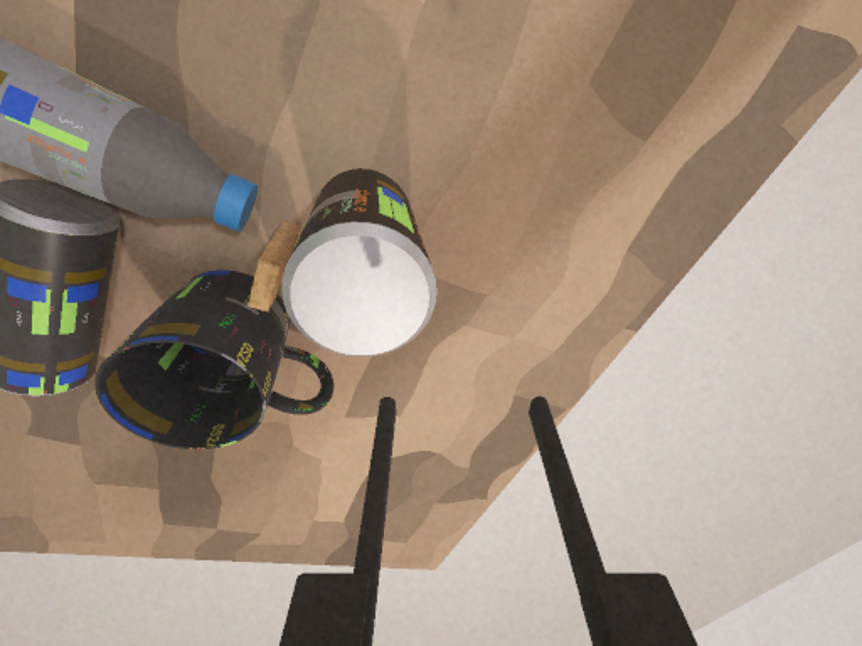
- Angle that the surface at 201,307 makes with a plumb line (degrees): 1
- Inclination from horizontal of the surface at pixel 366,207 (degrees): 90
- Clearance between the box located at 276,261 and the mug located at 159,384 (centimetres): 2.0
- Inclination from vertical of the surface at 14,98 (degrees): 61
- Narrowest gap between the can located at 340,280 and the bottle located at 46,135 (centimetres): 3.4
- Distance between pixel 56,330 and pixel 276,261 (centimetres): 14.9
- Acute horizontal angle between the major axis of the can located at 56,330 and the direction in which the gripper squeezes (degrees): 59
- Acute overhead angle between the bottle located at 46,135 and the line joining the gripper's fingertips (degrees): 30
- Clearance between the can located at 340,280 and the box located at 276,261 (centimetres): 1.2
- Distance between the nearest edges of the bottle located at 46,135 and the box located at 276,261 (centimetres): 1.8
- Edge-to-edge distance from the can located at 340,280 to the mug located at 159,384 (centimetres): 5.5
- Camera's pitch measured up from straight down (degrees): 34
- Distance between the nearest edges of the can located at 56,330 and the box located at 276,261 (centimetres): 8.5
